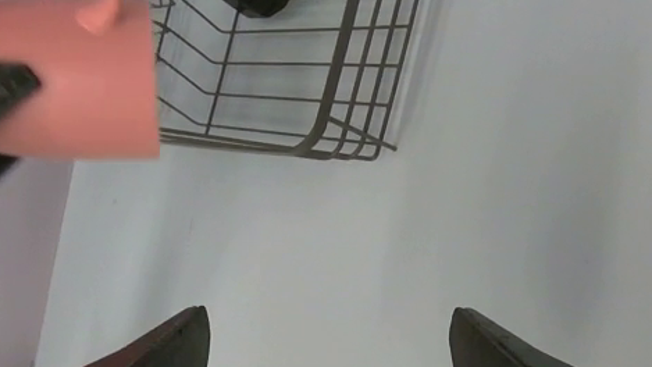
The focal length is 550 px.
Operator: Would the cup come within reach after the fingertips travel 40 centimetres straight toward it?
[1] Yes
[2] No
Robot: 1
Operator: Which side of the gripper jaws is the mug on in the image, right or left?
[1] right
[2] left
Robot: 2
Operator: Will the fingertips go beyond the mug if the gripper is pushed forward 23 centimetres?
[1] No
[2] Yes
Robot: 2
